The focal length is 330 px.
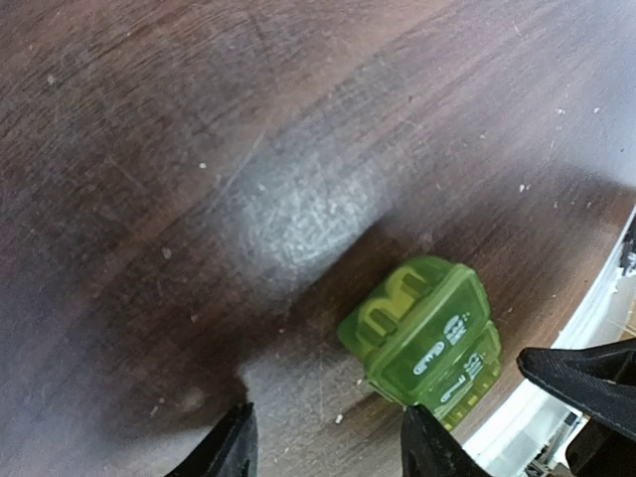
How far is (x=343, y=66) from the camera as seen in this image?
0.236ft

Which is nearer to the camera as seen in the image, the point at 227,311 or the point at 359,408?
the point at 227,311

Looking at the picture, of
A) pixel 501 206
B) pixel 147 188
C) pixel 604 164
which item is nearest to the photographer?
pixel 147 188

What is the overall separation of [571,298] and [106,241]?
29.7 cm

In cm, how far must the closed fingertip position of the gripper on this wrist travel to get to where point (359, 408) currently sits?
3.4

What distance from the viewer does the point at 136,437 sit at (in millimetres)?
79

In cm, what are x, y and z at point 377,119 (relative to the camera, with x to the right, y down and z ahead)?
(1.3, -3.3, 8.2)

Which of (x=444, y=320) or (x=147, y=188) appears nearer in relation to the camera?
(x=147, y=188)

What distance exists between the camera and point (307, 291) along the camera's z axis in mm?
90

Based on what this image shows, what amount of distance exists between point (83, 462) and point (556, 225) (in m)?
0.237

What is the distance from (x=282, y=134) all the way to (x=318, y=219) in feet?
0.076

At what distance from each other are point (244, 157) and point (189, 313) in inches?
1.55

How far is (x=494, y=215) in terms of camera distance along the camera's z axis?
121mm

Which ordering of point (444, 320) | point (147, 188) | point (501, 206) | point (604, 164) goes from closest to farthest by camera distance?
1. point (147, 188)
2. point (444, 320)
3. point (501, 206)
4. point (604, 164)

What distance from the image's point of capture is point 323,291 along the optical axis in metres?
0.093

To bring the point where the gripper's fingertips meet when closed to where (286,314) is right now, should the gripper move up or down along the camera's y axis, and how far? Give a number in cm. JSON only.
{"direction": "up", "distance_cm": 3.5}

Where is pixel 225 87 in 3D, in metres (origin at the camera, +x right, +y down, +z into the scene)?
(-0.021, -0.033, 0.062)

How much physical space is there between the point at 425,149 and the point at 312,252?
45 millimetres

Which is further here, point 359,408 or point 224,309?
point 359,408

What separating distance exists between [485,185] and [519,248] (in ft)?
0.162

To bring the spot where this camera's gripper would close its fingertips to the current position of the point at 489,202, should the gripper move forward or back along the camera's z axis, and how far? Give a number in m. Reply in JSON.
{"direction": "forward", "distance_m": 0.024}

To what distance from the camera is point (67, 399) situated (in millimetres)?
65

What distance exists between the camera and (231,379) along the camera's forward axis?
88mm

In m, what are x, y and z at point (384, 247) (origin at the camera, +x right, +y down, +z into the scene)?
(0.017, 0.000, 0.098)

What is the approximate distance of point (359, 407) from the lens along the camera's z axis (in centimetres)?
12.2

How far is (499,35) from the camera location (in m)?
0.092

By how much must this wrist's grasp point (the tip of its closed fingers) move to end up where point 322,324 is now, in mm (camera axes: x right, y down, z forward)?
(-2, -31, 4)
